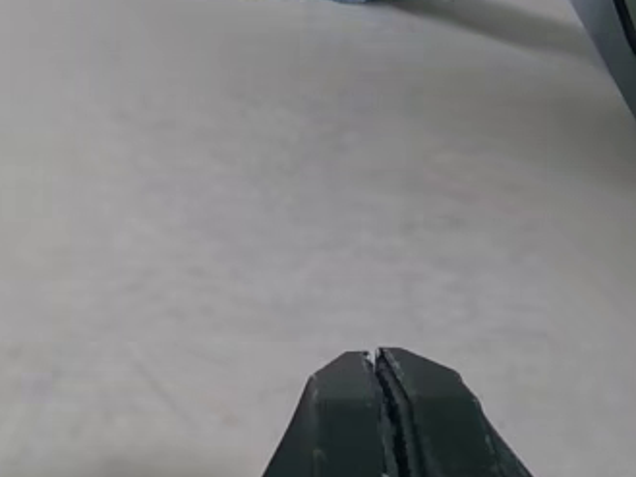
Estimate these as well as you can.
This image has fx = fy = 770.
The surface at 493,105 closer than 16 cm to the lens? no
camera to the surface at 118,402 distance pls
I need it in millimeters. Roughly 172 mm from the viewpoint.
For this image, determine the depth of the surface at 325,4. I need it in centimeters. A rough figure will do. About 43 cm.
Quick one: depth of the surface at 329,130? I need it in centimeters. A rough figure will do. It's about 30 cm away.
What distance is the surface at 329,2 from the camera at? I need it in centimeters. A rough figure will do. Approximately 43 cm.
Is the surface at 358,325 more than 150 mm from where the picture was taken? yes
